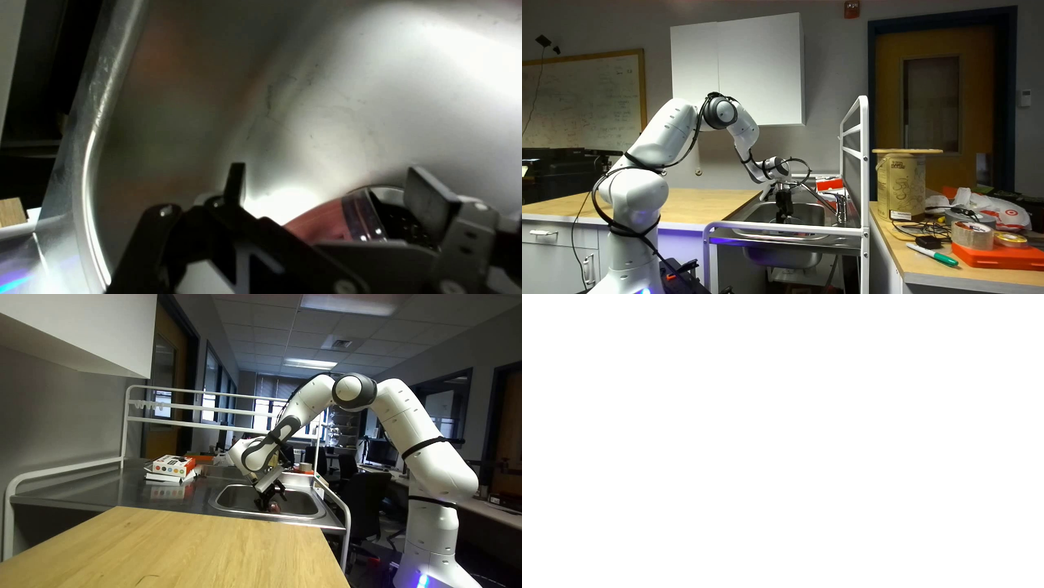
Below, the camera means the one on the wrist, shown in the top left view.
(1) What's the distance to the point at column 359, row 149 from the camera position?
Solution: The depth is 26 cm.
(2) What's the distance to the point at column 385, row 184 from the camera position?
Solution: The depth is 25 cm.
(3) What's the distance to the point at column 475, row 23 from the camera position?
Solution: The depth is 21 cm.
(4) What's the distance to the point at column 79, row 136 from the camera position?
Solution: The depth is 25 cm.
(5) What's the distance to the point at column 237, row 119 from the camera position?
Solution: The depth is 30 cm.
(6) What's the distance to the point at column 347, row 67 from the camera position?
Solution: The depth is 26 cm.
